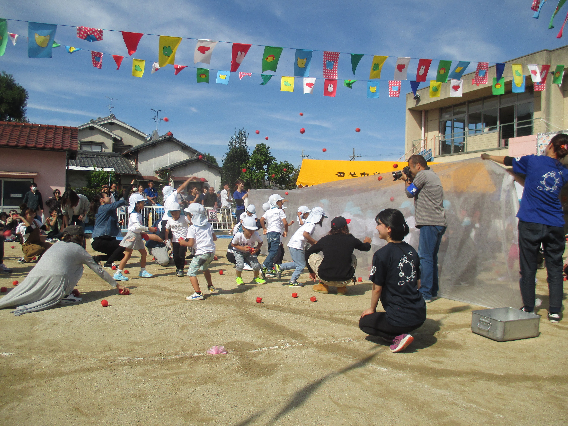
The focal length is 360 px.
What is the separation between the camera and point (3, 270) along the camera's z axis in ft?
24.6

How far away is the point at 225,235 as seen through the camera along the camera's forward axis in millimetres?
16438

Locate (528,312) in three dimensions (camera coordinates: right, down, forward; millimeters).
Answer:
(2797, 1141, 4180)

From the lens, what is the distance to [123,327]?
4.37 m

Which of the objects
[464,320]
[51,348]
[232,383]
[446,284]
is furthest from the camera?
[446,284]

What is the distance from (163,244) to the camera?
29.2 feet

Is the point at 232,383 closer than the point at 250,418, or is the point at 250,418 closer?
the point at 250,418

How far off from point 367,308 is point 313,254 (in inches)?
72.7

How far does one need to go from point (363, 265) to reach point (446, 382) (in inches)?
182

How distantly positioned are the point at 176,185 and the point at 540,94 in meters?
26.1

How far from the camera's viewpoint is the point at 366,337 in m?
4.05

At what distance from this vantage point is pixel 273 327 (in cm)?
441

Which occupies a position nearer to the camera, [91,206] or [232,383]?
[232,383]

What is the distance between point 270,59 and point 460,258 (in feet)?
19.1

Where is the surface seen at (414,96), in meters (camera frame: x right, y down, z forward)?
(3.79, -3.41, 10.63)

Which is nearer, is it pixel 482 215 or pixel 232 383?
pixel 232 383

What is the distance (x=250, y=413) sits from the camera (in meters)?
2.51

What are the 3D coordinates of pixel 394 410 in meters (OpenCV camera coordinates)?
(0.78, 1.38, 2.55)

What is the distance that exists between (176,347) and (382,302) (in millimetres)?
2175

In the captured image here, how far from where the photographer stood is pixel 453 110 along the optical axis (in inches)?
867

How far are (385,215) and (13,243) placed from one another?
1328 centimetres

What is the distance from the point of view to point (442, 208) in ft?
17.3

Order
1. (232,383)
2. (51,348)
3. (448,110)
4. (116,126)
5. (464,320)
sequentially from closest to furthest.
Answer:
(232,383), (51,348), (464,320), (448,110), (116,126)
